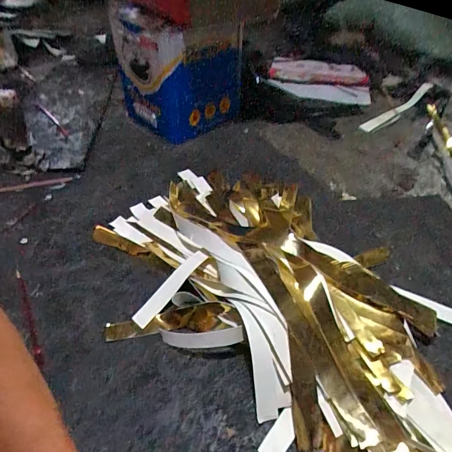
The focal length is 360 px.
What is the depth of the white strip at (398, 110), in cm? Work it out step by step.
Endpoints: (364, 132), (433, 86)
True size ~ 24.2 cm
Size in the image = sqrt((433 - 364)**2 + (132 - 86)**2) = 83 px
Depth = focal length * true size / size in the image = 360 * 24.2 / 83 = 105.0 cm
